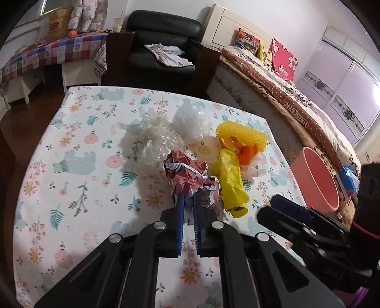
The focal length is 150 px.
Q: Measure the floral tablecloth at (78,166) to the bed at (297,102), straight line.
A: 94 cm
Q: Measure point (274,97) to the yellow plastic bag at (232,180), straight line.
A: 79 cm
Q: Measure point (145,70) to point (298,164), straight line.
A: 110 cm
